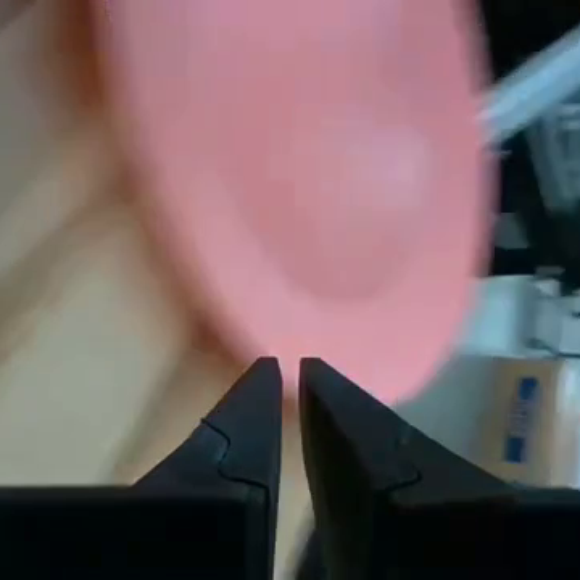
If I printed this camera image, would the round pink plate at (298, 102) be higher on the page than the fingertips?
yep

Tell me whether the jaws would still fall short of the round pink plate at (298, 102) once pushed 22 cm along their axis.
nope

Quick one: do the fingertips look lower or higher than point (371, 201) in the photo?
lower

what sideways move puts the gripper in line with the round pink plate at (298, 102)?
0.9 cm to the right

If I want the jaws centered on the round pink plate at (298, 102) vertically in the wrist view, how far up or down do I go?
5.6 cm up

